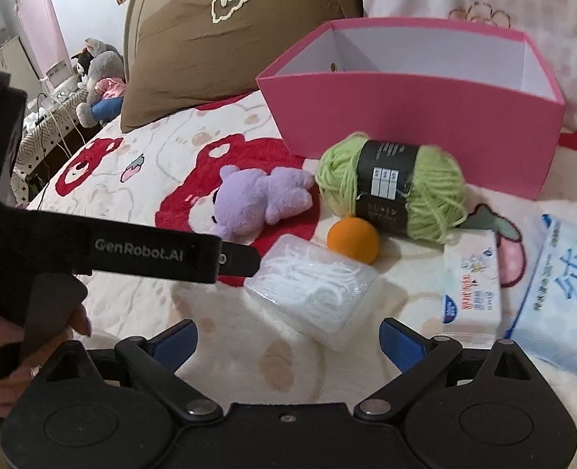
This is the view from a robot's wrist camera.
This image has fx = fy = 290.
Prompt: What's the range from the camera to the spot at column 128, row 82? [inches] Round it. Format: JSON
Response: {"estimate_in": 25}

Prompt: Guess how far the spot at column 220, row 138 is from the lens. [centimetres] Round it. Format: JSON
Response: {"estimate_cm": 44}

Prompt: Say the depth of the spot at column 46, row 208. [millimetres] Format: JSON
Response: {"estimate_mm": 539}

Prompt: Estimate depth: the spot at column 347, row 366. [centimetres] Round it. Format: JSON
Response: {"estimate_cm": 18}

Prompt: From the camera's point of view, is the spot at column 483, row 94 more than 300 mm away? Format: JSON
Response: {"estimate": false}

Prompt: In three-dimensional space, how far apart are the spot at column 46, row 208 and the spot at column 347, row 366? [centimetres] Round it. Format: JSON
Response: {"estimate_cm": 74}

